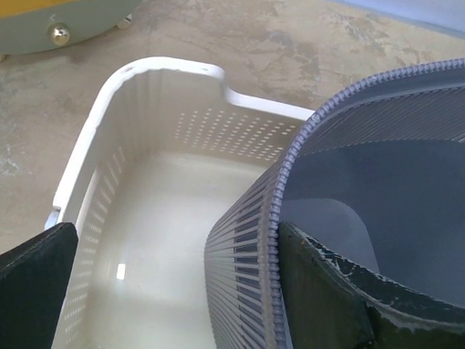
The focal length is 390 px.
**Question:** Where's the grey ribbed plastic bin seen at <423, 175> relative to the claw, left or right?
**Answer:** right

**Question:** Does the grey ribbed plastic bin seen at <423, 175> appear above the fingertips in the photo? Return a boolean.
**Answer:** true

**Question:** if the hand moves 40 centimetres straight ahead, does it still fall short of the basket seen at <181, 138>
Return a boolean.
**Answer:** false

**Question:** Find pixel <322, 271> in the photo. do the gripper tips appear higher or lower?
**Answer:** higher

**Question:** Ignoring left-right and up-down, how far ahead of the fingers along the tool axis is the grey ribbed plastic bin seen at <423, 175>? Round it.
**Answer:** 0.13 metres

